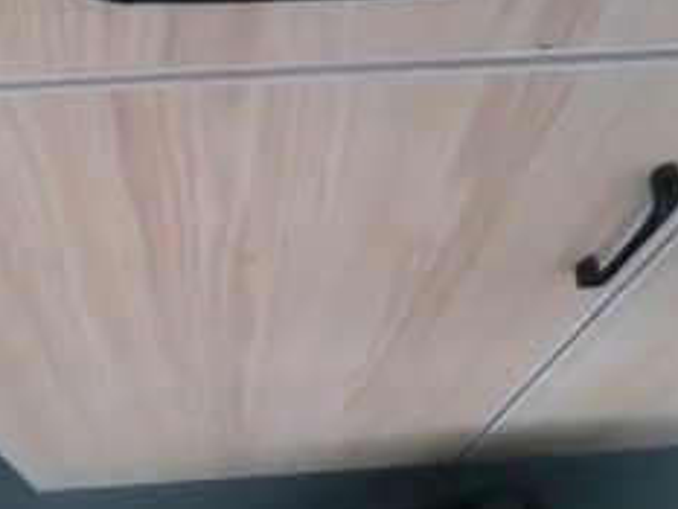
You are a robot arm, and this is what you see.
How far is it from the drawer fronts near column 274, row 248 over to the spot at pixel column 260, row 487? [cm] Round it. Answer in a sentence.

The drawer fronts near column 274, row 248 and the spot at pixel column 260, row 487 are 53 centimeters apart.

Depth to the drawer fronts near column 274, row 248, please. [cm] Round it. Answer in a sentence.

The distance from the camera to the drawer fronts near column 274, row 248 comes out to 46 centimeters.

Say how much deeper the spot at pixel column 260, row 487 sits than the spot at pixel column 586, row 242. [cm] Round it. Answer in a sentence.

From the viewpoint, the spot at pixel column 260, row 487 is farther than the spot at pixel column 586, row 242 by approximately 44 centimeters.

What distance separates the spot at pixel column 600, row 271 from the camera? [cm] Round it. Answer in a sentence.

The distance from the camera to the spot at pixel column 600, row 271 comes out to 51 centimeters.

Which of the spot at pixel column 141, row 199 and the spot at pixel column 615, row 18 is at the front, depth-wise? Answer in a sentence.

Between the spot at pixel column 141, row 199 and the spot at pixel column 615, row 18, the one more in the foreground is the spot at pixel column 615, row 18.

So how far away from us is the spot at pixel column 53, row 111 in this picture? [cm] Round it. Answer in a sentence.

Measured from the camera, the spot at pixel column 53, row 111 is 33 centimeters away.

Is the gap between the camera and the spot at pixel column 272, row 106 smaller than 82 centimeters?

yep

